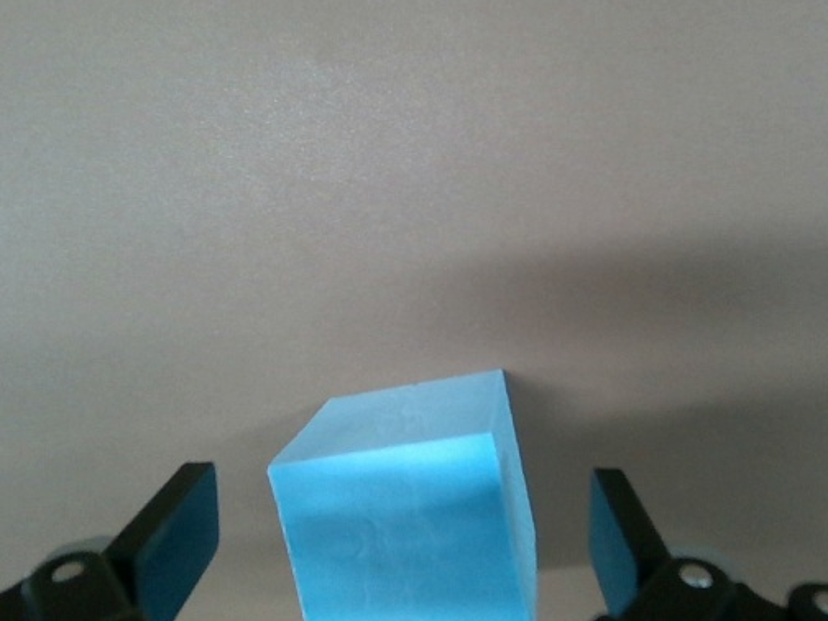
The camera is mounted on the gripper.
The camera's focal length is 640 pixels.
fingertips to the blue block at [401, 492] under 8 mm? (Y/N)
N
